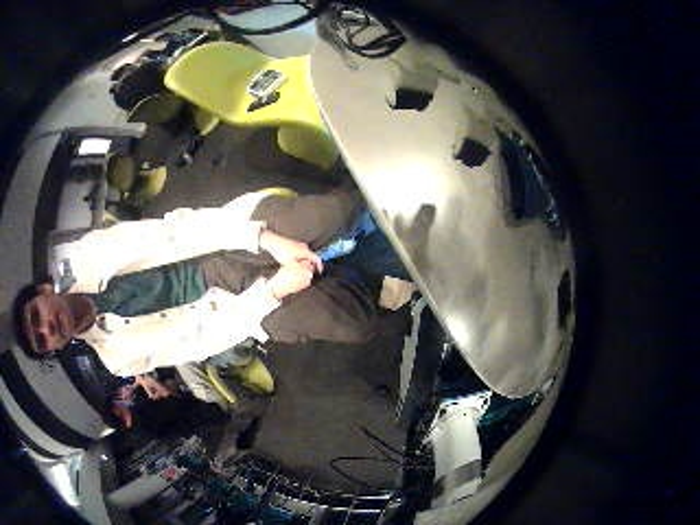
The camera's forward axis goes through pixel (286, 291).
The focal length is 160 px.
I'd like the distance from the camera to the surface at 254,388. Roughly 127.7 centimeters.
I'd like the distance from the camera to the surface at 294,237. Roughly 39.3 centimeters.
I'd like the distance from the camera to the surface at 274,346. Roughly 122.9 centimeters.
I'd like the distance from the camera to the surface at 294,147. Roughly 68.5 centimeters.
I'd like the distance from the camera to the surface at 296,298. Roughly 42.2 centimeters.
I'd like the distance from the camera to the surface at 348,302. Roughly 38.2 centimeters.
